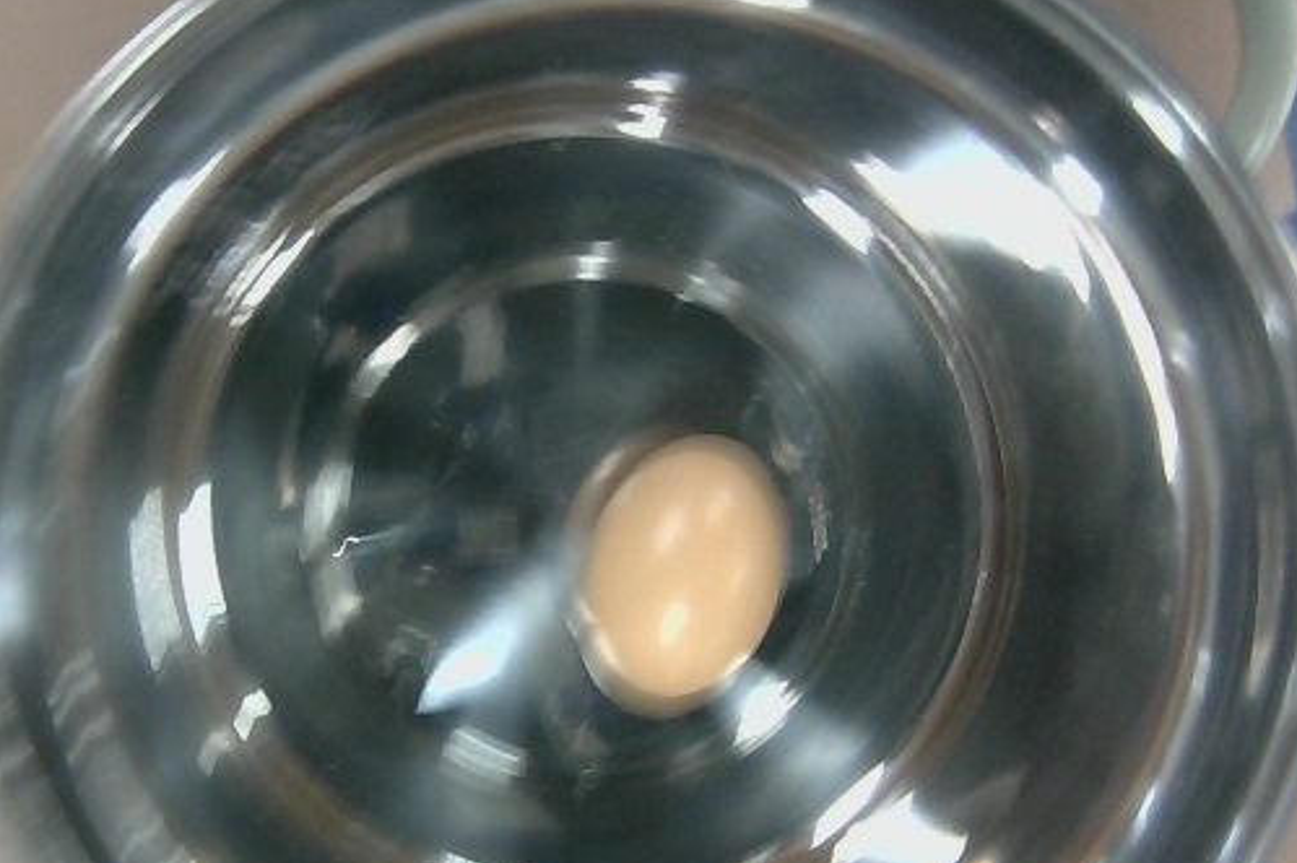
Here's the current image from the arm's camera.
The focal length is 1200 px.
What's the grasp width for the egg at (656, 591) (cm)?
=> Best guess: 5.1 cm.
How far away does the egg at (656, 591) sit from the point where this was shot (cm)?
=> The depth is 29.3 cm.
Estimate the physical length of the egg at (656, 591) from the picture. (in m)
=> I'd say 0.075 m.
